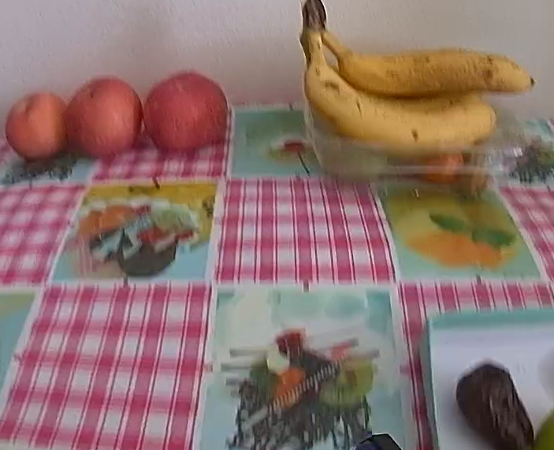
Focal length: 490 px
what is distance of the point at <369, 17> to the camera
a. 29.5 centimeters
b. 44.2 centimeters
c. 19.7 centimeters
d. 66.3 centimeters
b.

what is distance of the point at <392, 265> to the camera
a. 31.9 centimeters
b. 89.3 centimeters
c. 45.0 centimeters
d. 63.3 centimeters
a.

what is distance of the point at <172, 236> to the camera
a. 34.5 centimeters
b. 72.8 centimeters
a.

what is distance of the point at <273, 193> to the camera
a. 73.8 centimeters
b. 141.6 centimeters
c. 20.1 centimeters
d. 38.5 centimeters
d.

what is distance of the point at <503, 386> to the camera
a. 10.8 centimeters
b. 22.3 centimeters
b.

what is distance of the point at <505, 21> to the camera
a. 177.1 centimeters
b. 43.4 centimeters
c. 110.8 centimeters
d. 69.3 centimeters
b.

